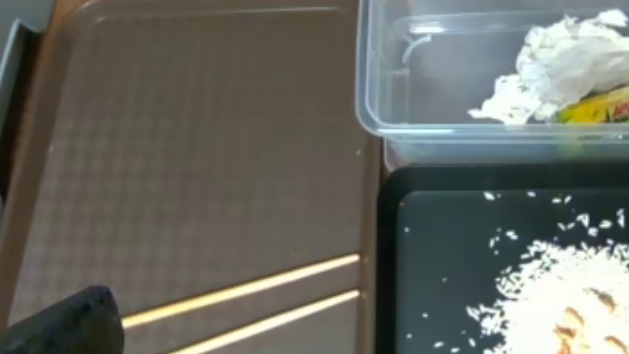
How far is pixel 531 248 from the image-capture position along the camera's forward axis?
406mm

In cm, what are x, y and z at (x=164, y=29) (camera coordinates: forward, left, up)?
(53.3, 13.2, 13.2)

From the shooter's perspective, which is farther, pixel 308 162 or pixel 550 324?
pixel 308 162

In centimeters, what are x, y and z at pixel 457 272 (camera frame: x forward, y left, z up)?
(41.6, -10.3, -6.8)

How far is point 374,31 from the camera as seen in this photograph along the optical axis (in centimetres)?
37.7

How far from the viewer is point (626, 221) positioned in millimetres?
393

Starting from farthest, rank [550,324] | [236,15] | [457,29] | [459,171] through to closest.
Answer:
[236,15], [457,29], [459,171], [550,324]

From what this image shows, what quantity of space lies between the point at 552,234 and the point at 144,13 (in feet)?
1.310

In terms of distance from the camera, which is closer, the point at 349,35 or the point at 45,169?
the point at 349,35

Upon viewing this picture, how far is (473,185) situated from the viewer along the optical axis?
42.5 cm

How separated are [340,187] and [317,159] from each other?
0.031 meters

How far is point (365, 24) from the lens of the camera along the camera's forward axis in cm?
37.3

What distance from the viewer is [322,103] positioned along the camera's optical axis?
0.477 metres

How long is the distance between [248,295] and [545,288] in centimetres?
21.5

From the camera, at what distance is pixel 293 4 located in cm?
50.6

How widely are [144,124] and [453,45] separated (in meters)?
0.266

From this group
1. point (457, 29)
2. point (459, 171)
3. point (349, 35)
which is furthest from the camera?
point (349, 35)

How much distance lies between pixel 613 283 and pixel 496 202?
0.097 m

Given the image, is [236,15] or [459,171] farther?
[236,15]

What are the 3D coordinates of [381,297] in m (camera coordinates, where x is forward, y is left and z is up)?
(0.415, -0.048, -0.084)

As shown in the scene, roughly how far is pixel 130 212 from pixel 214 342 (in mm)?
126

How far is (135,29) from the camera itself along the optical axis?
1.774ft

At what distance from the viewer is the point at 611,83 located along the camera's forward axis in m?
0.403
